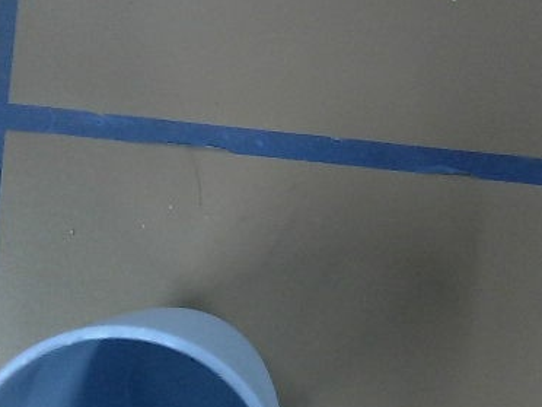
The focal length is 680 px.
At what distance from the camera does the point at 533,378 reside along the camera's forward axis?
0.249 m

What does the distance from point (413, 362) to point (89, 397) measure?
11.8cm

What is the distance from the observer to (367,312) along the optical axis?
25.1 cm

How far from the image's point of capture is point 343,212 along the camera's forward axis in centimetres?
25.2

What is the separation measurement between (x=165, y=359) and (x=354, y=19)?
0.144 metres

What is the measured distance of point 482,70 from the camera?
251 millimetres

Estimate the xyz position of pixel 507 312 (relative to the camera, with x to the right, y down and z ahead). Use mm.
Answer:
(88, 41, 249)

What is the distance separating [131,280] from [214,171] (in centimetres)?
5.2

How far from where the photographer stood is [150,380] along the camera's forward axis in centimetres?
25.2

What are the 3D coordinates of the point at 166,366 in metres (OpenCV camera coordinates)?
(-0.039, 0.061, 0.252)

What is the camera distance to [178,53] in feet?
0.838

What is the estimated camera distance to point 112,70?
256 mm

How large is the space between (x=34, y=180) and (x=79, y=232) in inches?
1.02

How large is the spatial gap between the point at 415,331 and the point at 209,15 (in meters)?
0.140

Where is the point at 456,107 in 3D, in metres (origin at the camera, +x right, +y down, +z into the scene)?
(0.068, -0.035, 0.251)

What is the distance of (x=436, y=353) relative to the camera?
250 mm

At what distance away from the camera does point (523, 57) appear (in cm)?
25.1

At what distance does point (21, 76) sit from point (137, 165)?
0.055 meters
